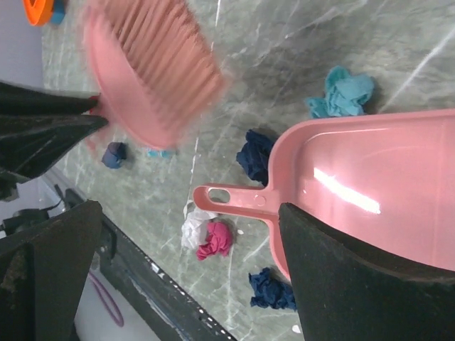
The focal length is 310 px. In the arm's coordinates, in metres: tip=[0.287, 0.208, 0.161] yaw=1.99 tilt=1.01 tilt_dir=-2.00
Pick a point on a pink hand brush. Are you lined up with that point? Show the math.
Pink hand brush: pixel (151, 60)
Going straight down, the gripper lands at: (327, 168)
Error right in the image ≈ -0.060 m
Error up in the image ≈ 0.077 m
Image right, in the arm's axes = (cos(yaw), sin(yaw)) = (cos(1.99), sin(1.99)) = (-0.407, 0.913)
Image up, in the arm's axes = (-sin(yaw), cos(yaw)) = (-0.913, -0.407)
Move = error right × image right + error up × image up = -0.060 × (-0.407, 0.913) + 0.077 × (-0.913, -0.407) = (-0.046, -0.086) m
Target = tip + move = (0.287, 0.208) + (-0.046, -0.086) = (0.241, 0.122) m
Distance to move = √((-0.046)² + (-0.086)²) = 0.098 m
Lined up (within 0.02 m)? 0.098 ≥ 0.02, so no
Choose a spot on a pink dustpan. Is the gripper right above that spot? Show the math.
Pink dustpan: pixel (373, 170)
Going straight down, the gripper lands at: (327, 168)
Error right in the image ≈ 0.034 m
Error up in the image ≈ 0.002 m
Image right, in the arm's axes = (cos(yaw), sin(yaw)) = (cos(1.99), sin(1.99)) = (-0.407, 0.913)
Image up, in the arm's axes = (-sin(yaw), cos(yaw)) = (-0.913, -0.407)
Move = error right × image right + error up × image up = 0.034 × (-0.407, 0.913) + 0.002 × (-0.913, -0.407) = (-0.016, 0.030) m
Target = tip + move = (0.287, 0.208) + (-0.016, 0.030) = (0.271, 0.238) m
Distance to move = √((-0.016)² + 0.030²) = 0.034 m
Lined up (within 0.02 m)? 0.034 ≥ 0.02, so no
